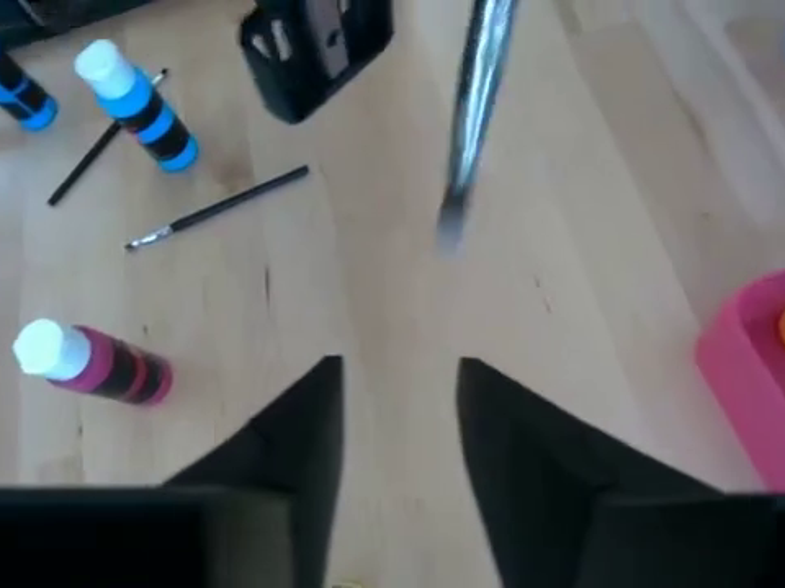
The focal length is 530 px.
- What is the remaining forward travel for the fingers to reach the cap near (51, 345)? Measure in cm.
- 12.8 centimetres or so.
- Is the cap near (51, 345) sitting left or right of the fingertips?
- Pretty sure it's left.
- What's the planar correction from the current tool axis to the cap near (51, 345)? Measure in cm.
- The gripper should go 15.4 centimetres left and 5.7 centimetres down.
